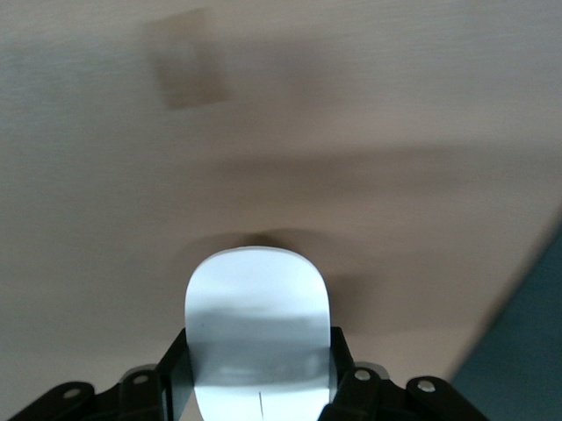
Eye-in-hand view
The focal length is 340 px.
1. What distance separates the mouse at (256, 316) from the camera?
a. 13.5 cm
b. 6.5 cm
c. 27.9 cm
d. 57.5 cm
a.
2. what is distance of pixel (128, 153) to the camera
a. 6.3 cm
b. 13.2 cm
b.
3. does pixel (264, 159) sit closer to the lens than pixel (405, 273) does
a. Yes
b. No
a.
4. I want to know how far pixel (380, 275) is from the camera.
a. 15.4 cm
b. 10.4 cm
a.
5. Which one is closer to the lens, pixel (242, 348) or pixel (65, 308), in this image?
a. pixel (65, 308)
b. pixel (242, 348)
b.
6. Is pixel (125, 320) nearer than 9 cm to the camera or not?
a. No
b. Yes
a.
